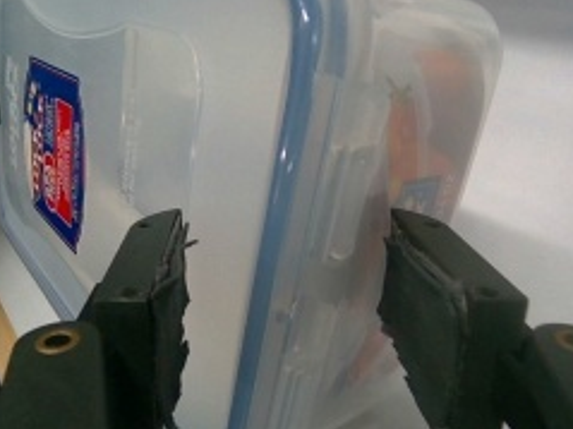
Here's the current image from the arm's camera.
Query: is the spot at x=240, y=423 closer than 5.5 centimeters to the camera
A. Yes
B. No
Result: B
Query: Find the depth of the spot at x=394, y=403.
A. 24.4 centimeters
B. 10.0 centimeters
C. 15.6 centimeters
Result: C
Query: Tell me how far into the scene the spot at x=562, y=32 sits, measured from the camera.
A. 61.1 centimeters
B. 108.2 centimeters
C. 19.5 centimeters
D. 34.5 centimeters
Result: C
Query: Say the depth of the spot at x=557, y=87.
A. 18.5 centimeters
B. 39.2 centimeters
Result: A
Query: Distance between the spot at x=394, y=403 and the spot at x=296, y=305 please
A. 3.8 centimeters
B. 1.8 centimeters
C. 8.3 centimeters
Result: C
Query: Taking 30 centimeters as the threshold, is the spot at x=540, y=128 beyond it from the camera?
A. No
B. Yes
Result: A
